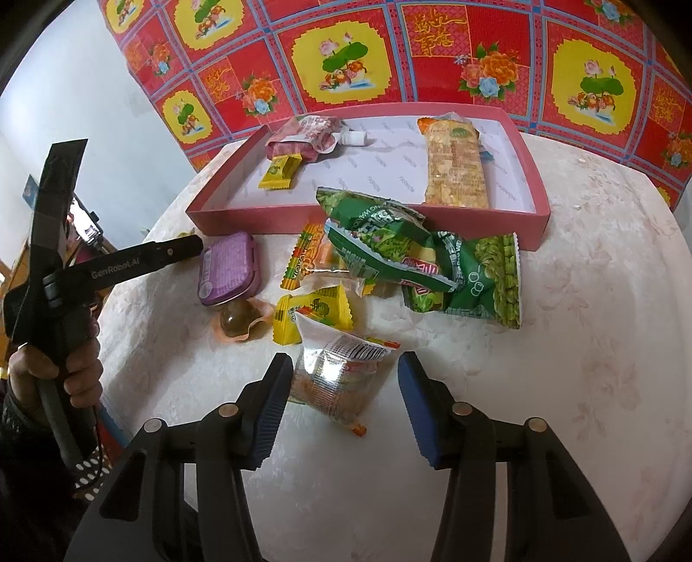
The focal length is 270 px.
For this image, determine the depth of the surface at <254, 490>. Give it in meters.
0.104 m

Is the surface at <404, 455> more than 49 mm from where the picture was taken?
yes

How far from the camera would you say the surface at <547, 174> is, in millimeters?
171 mm

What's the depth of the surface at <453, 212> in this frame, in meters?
0.130 m

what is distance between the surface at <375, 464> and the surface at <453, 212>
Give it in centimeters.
13.2 cm

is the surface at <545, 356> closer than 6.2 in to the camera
yes

